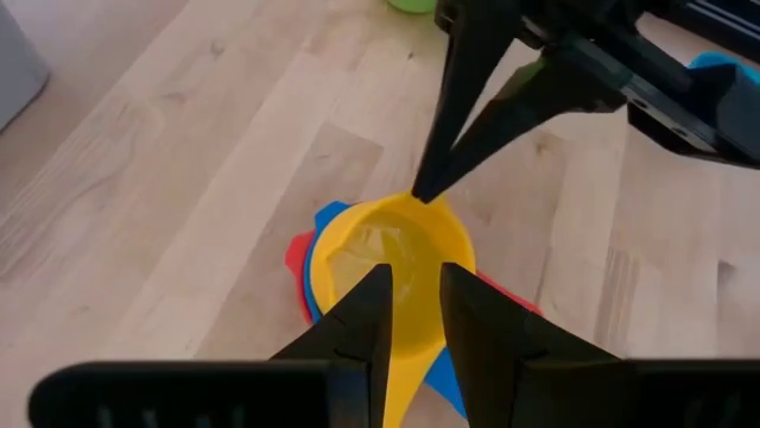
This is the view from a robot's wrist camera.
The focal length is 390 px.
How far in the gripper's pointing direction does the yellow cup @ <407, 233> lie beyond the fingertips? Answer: 0.086 meters
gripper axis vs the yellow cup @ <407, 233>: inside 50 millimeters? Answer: Yep
